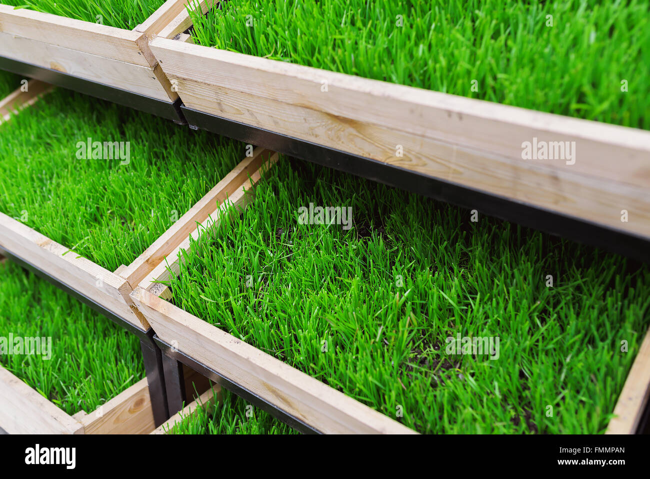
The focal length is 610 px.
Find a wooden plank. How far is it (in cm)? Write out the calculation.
Pixel: (262, 372)
Endpoints: (131, 295), (414, 432)
Apparent size = √((414 - 131)² + (432 - 295)²) = 314 px
Actual size ≈ 59.8 cm
Depth = focal length · actual size / apparent size = 610 · 59.8 / 314 = 116.2 cm
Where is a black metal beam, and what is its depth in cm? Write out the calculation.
Pixel: (234, 387)
Endpoints: (153, 340), (320, 432)
Apparent size = √((320 - 153)² + (432 - 340)²) = 191 px
Actual size ≈ 39.4 cm
Depth = focal length · actual size / apparent size = 610 · 39.4 / 191 = 125.8 cm
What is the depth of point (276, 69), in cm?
109.5
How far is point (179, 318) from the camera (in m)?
1.25
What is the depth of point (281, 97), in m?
1.13
